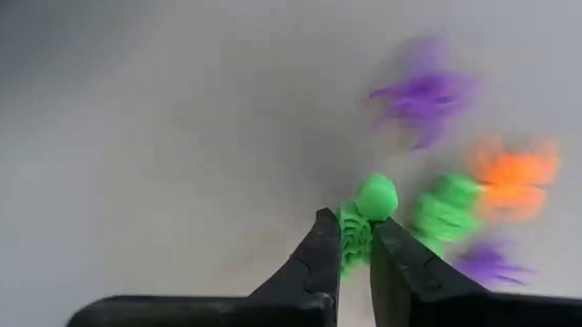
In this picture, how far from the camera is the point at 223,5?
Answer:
Somewhere near 0.085 m.
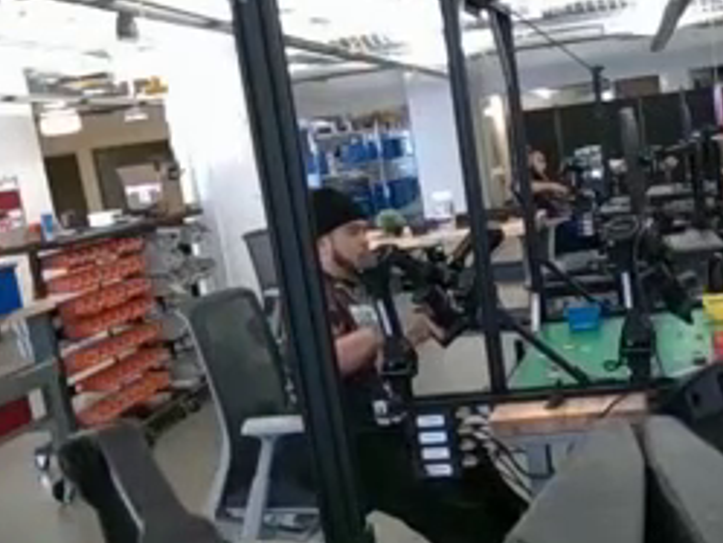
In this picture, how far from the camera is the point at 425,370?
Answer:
Somewhere near 2.643 m.
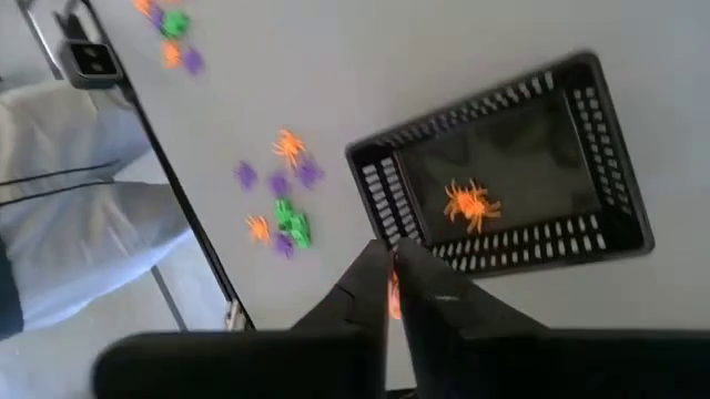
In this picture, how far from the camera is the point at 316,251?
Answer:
Somewhere near 0.355 m.
